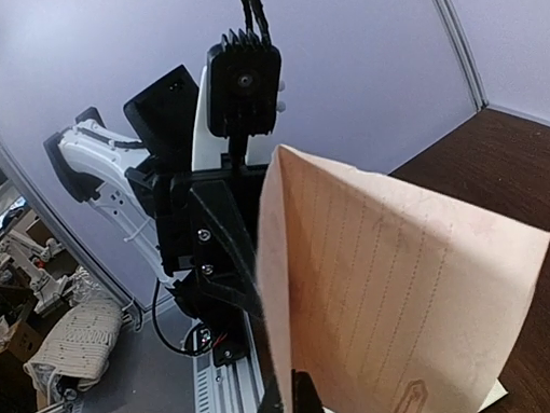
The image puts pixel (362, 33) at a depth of 71.0 centimetres.
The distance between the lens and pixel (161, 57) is 65.1 centimetres.
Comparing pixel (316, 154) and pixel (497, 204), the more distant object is pixel (316, 154).
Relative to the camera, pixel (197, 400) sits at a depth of 53.8 centimetres.
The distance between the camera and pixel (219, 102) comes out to 17.7 centimetres.
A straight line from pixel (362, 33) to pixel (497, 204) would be 44.8 centimetres long.
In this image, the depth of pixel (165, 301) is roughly 82.7 centimetres.
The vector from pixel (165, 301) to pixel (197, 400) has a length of 33.1 centimetres.
